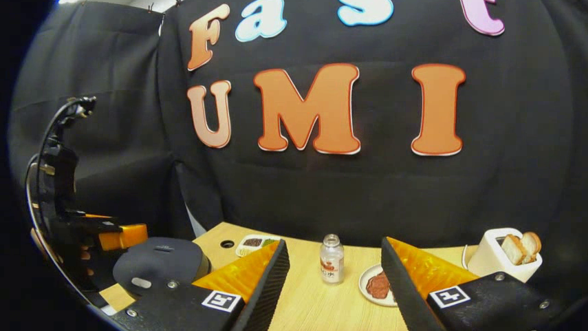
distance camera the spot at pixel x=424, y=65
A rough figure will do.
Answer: 0.49 m
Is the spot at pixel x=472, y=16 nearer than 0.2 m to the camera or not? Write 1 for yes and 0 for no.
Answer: 0
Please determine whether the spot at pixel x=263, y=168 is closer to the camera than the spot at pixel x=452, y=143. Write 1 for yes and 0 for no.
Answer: 0
